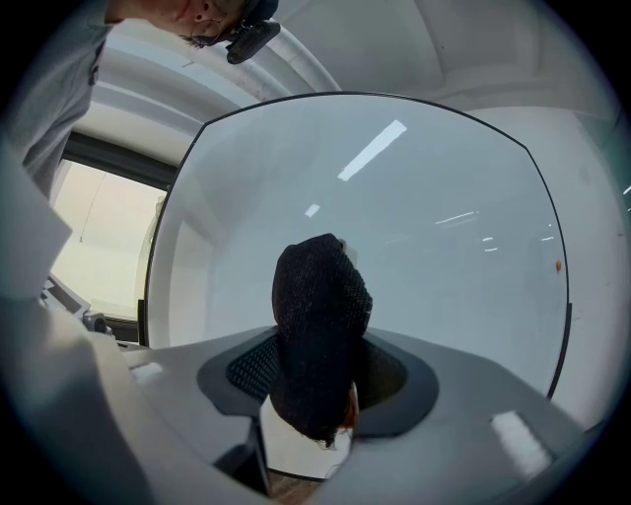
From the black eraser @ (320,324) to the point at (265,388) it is 5.3 centimeters.
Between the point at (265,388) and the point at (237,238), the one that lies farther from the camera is the point at (237,238).
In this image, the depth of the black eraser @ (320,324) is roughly 8.0 centimeters.
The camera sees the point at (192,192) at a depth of 26.6 centimeters.
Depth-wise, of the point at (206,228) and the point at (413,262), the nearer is the point at (413,262).
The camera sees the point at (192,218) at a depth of 24.8 centimeters.
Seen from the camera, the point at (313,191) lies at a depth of 22.0 centimeters.
